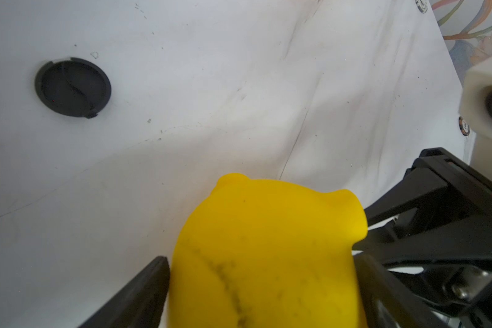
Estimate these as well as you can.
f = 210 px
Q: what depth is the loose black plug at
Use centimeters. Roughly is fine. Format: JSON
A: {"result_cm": 13}
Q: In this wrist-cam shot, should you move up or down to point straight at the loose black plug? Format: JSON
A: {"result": "up"}
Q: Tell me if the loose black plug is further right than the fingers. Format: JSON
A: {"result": false}
